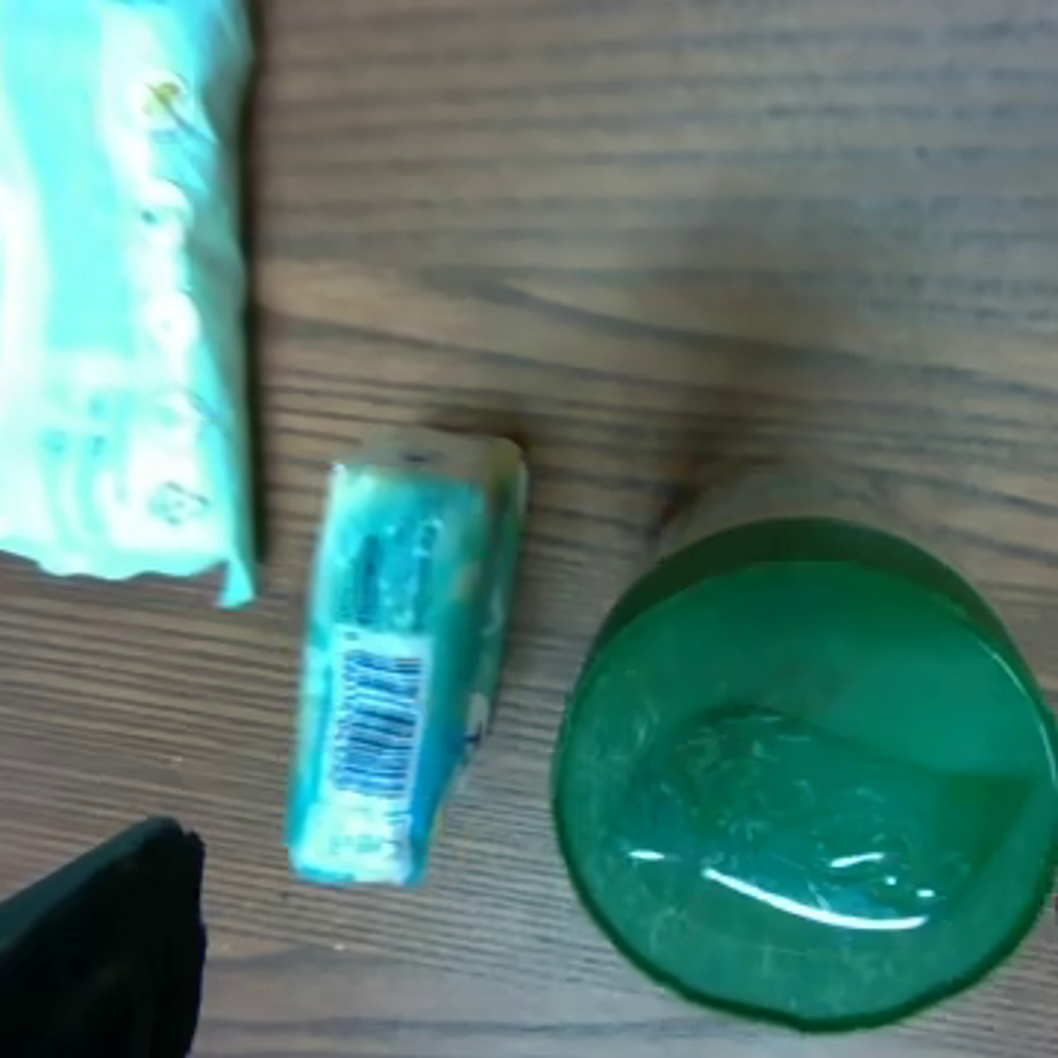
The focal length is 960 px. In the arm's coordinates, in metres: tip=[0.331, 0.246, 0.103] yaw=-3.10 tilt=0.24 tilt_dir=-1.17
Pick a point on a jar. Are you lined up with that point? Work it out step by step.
Jar: pixel (809, 771)
Where the gripper would land: (673, 759)
Gap right in the picture ≈ 0.017 m
Gap up in the picture ≈ -0.001 m
Picture right, in the arm's axes = (cos(yaw), sin(yaw)) = (cos(-3.10), sin(-3.10)) = (-0.999, -0.042)
Picture up, in the arm's axes = (-sin(yaw), cos(yaw)) = (0.042, -0.999)
Move = gap right × picture right + gap up × picture up = 0.017 × (-0.999, -0.042) + (-0.001) × (0.042, -0.999) = (-0.017, 0.000) m
New position = tip + move = (0.331, 0.246) + (-0.017, 0.000) = (0.314, 0.246) m
Distance to move = √((-0.017)² + 0.000²) = 0.017 m
Lined up (within 0.02 m)? 0.017 < 0.02, so yes
